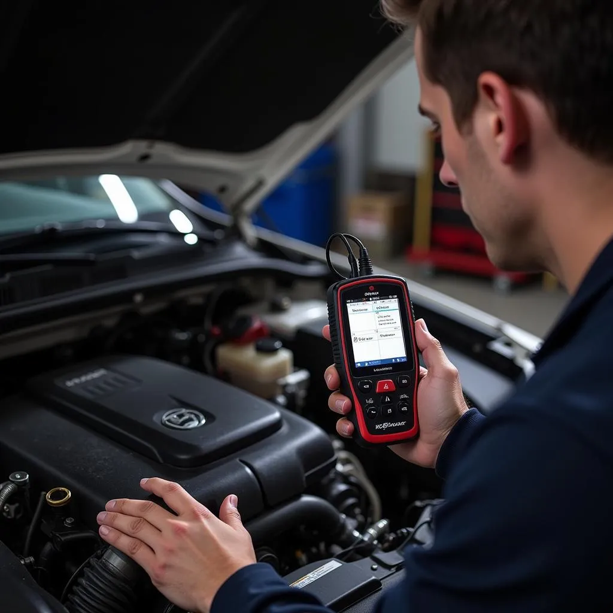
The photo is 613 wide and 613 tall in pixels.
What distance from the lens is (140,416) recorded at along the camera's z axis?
1.24 metres

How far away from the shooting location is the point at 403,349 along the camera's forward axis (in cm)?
116

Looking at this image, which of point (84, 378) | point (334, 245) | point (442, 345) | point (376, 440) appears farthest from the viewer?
point (334, 245)

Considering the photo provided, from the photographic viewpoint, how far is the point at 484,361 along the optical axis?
177cm

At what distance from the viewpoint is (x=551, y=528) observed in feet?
2.04

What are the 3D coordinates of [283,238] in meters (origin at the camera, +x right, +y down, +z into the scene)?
(-0.07, -0.20, 2.15)

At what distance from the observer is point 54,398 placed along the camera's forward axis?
1329mm

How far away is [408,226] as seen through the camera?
17.5ft

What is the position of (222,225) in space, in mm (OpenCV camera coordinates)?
(-242, -235, 2096)

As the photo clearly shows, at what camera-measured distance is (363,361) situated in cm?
114

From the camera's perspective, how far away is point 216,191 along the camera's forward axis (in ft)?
6.60

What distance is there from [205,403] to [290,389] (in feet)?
1.01

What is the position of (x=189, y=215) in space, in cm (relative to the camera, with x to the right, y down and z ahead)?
(-34, -26, 208)

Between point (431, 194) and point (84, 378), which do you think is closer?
point (84, 378)

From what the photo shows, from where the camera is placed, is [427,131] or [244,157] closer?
[244,157]

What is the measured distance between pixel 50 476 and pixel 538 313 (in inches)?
138

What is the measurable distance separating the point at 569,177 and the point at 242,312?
4.03 feet

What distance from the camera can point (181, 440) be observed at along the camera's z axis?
1.16m

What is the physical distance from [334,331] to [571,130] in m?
0.53

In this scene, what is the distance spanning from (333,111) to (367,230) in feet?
11.2

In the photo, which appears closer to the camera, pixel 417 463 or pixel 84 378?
pixel 417 463

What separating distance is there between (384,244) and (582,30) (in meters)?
4.47

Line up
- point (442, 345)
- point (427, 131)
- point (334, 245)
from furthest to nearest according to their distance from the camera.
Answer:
1. point (427, 131)
2. point (334, 245)
3. point (442, 345)
